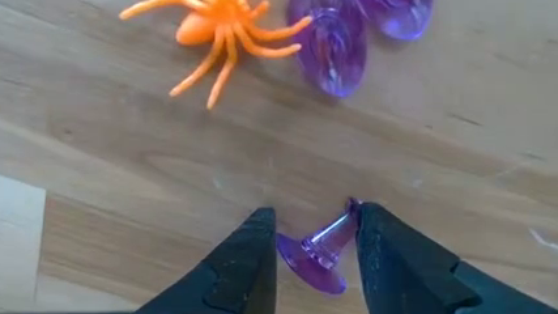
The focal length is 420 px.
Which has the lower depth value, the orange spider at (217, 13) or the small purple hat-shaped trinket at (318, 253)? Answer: orange spider
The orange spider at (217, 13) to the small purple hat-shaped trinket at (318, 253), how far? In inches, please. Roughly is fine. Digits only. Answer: 3
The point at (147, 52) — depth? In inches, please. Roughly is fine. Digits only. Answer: 4
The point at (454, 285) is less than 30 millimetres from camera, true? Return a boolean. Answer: false
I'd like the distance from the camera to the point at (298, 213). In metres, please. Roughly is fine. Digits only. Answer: 0.11
